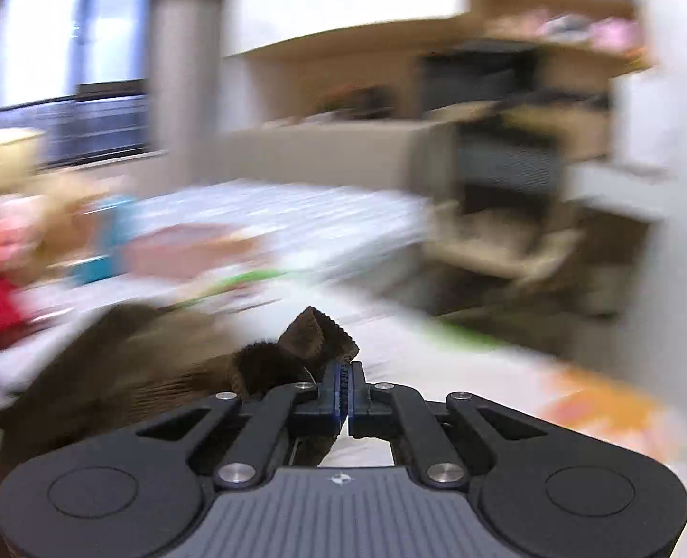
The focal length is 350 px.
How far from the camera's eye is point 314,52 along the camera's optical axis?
1.867m

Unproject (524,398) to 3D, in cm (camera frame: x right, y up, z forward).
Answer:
(18.2, -11.9, 30.7)

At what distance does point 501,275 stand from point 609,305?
96.7 centimetres

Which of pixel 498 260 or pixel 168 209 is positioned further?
pixel 168 209

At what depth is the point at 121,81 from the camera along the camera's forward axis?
1.999 meters

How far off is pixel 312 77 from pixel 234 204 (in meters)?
1.312

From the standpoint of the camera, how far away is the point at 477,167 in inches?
39.75

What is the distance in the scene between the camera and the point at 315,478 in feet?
0.186

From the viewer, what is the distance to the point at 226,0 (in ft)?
7.377

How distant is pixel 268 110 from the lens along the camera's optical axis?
2.231 meters

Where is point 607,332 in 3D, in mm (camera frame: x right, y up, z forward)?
(1271, -249, 1341)

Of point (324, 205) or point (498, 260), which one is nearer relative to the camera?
point (498, 260)

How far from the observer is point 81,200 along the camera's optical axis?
656 millimetres

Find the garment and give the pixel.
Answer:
[315,331]

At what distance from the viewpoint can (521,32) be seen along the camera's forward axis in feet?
4.275

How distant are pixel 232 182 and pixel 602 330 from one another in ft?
7.089

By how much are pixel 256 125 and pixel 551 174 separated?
1932 millimetres

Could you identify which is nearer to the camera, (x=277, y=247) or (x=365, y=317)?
(x=365, y=317)
